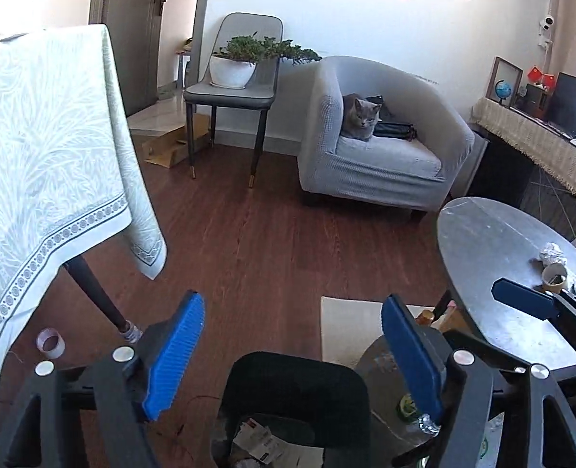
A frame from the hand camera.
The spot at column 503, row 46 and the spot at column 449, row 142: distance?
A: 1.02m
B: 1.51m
A: 1.02m
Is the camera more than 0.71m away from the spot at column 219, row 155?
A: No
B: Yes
B: Yes
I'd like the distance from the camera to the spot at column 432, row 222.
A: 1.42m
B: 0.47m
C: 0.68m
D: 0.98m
A: 1.42m
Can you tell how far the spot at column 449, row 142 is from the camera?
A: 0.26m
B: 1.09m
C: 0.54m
B: 1.09m
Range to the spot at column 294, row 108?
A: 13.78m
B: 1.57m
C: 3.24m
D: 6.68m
B: 1.57m
